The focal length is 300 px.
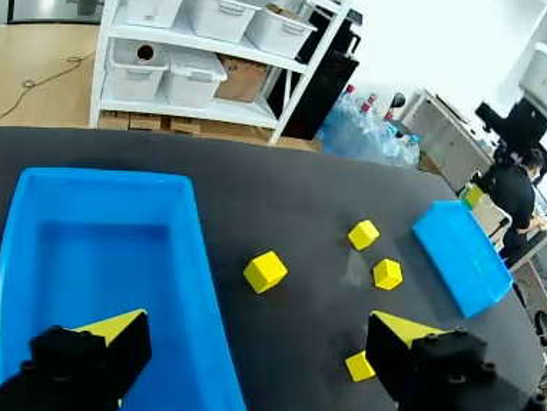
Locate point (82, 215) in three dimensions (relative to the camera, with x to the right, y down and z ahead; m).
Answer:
(-0.195, 0.010, 0.264)

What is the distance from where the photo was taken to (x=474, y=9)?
6.396ft

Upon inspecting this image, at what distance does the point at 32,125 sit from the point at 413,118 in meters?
3.281

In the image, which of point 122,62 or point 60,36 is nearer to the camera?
point 122,62

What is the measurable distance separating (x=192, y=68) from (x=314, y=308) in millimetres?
1370

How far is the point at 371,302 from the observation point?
1.257 ft

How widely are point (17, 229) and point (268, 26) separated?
4.769 feet

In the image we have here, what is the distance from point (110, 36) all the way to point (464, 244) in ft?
4.881

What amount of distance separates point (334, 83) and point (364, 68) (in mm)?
659

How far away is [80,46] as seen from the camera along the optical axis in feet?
5.641

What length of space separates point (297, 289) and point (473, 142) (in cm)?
253.3

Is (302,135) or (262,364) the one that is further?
(302,135)

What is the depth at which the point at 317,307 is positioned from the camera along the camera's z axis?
0.340 metres

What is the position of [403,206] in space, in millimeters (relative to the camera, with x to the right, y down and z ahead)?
(277, 3, 604)

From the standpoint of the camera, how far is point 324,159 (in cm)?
57.5

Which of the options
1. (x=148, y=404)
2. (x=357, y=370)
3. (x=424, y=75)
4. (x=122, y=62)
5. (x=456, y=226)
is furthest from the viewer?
(x=424, y=75)

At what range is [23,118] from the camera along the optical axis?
3.623 ft

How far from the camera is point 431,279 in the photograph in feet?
1.577

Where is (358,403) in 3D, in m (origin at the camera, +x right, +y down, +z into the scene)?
(0.097, 0.218, 0.273)

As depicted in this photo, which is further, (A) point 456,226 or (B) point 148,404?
(A) point 456,226

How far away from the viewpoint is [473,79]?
2.580 metres

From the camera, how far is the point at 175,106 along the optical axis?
1.469 metres

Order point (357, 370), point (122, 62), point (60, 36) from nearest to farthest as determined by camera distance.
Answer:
point (357, 370) < point (122, 62) < point (60, 36)
